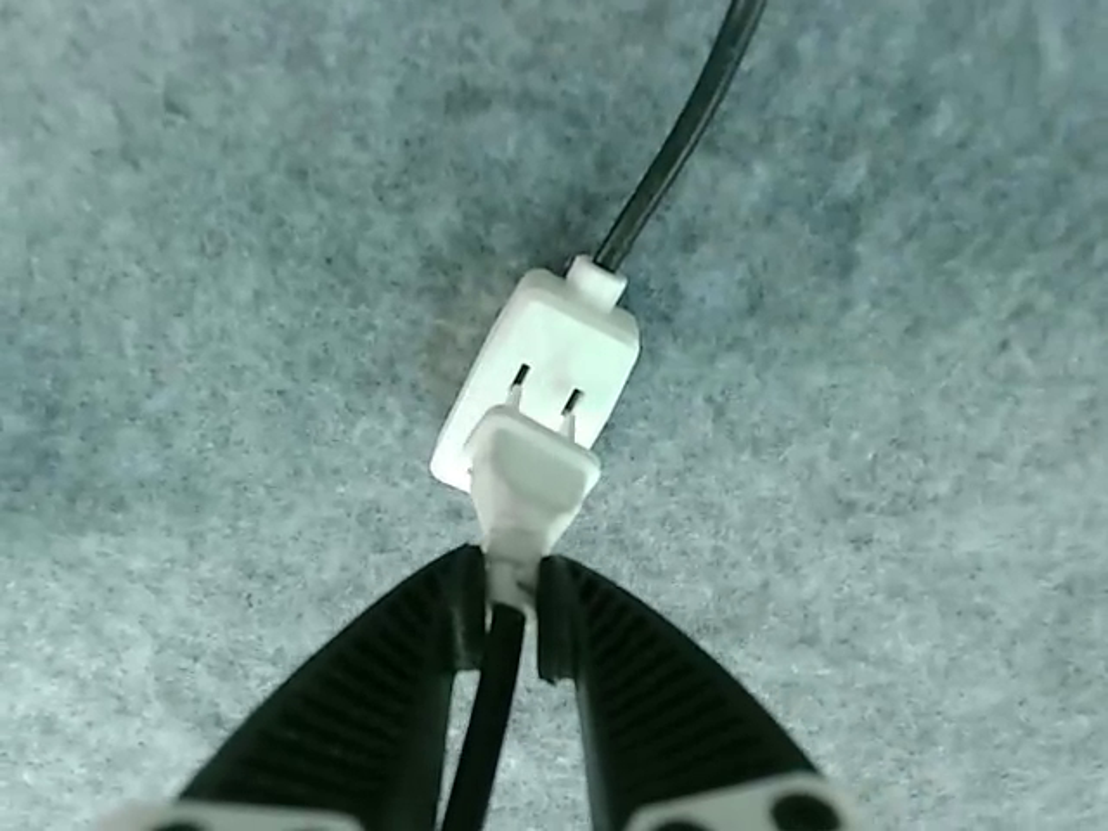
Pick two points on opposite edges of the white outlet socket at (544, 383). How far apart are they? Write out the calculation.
Actual size ≈ 2.9 cm
Edges: (480, 351), (607, 415)
Apparent size = √((607 - 480)² + (415 - 351)²) = 142 px
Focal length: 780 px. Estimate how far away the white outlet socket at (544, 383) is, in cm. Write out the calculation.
Distance = focal length × actual size / apparent size = 780 × 2.9 / 142 = 15.9 cm
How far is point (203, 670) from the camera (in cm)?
22.2
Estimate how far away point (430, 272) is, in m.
0.168
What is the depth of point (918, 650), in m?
0.215
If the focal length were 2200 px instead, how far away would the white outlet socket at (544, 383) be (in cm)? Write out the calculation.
Distance = focal length × actual size / apparent size = 2200 × 2.9 / 142 = 44.9 cm
